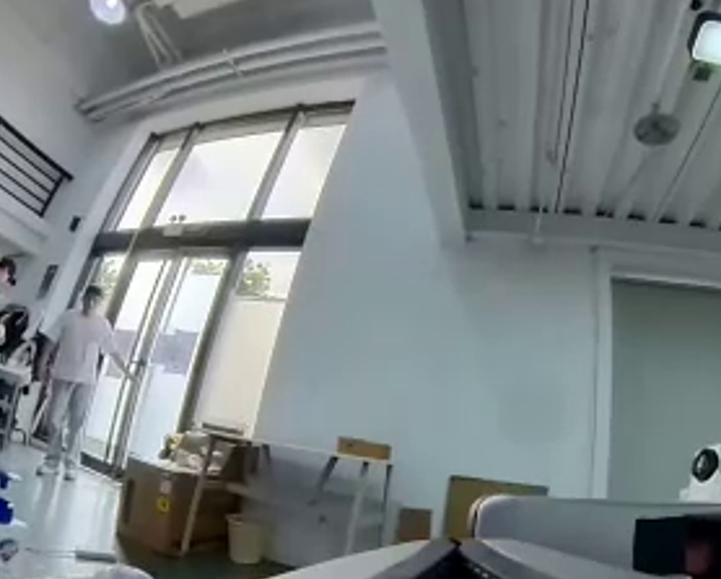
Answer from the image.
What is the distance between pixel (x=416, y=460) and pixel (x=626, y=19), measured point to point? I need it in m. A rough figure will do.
Approx. 2.56 metres.
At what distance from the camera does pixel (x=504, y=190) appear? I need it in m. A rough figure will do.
Approx. 2.56 metres.
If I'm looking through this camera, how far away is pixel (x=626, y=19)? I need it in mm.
Approx. 1280 millimetres.
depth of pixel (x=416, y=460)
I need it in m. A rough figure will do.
Approx. 2.25 metres.
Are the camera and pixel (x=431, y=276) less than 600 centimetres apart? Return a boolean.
True
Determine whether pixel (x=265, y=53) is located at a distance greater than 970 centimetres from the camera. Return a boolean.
False
